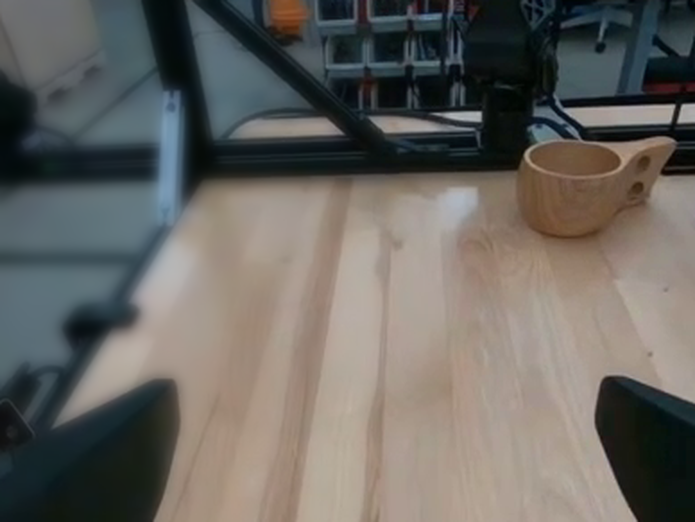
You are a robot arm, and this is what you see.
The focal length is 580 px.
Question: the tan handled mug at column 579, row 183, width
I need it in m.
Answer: 0.084

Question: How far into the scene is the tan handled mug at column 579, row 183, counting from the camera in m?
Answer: 0.498

